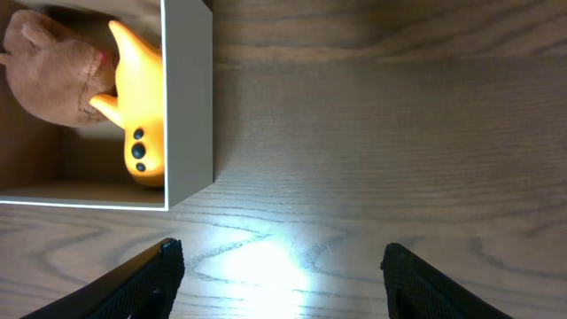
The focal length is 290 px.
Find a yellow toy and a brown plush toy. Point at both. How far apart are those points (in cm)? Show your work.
Yellow toy: pixel (135, 111), depth ≈ 25.3 cm
Brown plush toy: pixel (59, 66), depth ≈ 24.0 cm
Difference across the image ≈ 6.7 cm
Depth difference = 25.3 − 24.0 = 1.3 cm
Distance = √(difference across the image² + depth difference²) = √(6.7² + 1.3²) = 6.8 cm
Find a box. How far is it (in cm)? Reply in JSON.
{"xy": [64, 171], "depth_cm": 33.4}
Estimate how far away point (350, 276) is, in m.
0.313
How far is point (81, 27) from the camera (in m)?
0.313
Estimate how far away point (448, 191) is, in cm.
29.4
